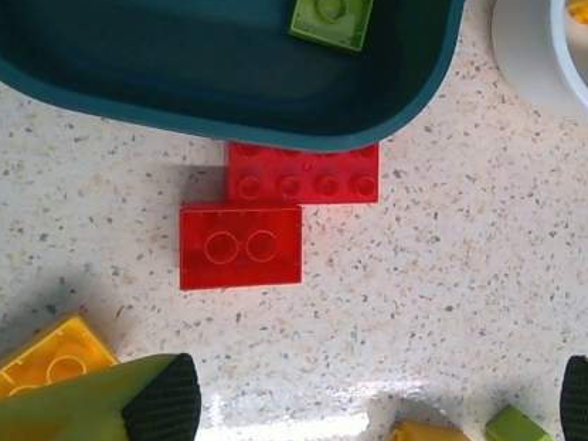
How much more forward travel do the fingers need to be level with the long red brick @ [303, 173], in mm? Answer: 137
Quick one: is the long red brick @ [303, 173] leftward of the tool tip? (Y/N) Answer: Y
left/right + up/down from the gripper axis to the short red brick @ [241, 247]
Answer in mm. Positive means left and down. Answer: (55, 49)
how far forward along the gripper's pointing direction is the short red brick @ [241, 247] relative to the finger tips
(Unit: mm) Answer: 115
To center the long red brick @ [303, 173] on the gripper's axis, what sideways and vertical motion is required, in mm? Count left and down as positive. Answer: (32, 28)
